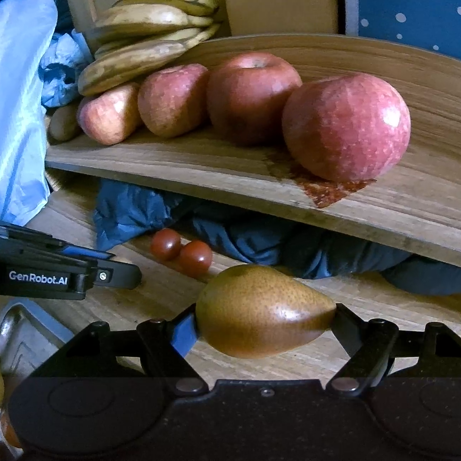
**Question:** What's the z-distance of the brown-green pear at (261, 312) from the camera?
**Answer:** Approx. 4.4 in.

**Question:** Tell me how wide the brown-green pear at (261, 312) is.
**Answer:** Approx. 2.2 in.

